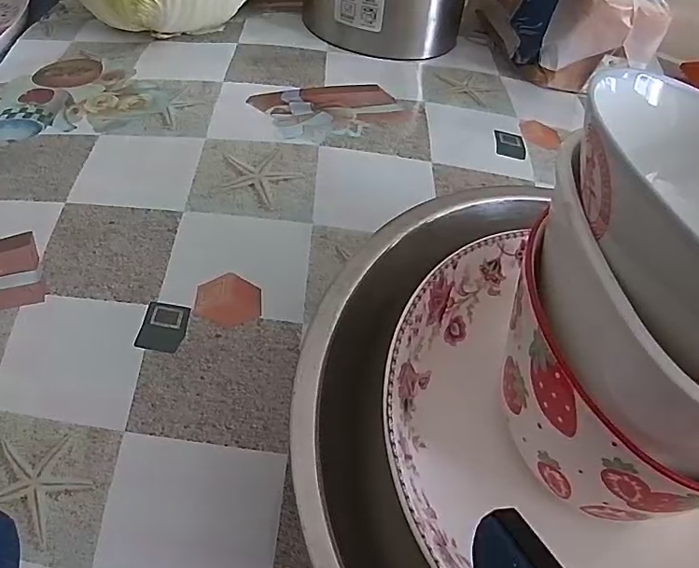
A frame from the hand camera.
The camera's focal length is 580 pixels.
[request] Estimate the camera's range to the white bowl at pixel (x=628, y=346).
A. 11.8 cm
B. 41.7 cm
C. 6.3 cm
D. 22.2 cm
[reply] A
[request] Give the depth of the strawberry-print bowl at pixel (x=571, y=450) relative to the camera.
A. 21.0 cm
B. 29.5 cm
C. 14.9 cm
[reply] C
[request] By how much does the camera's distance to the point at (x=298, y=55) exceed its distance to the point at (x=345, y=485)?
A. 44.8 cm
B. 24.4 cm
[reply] B
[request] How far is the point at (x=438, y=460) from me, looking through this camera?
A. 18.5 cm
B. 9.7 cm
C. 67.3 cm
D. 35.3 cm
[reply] A
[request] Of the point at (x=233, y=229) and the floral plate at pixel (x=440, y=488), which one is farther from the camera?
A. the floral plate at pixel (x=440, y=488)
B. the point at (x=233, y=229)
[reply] B
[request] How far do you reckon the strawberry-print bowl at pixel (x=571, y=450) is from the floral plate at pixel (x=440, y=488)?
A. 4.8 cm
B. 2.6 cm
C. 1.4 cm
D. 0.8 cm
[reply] A
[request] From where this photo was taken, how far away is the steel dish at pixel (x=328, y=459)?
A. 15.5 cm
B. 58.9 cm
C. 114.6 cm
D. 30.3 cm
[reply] A
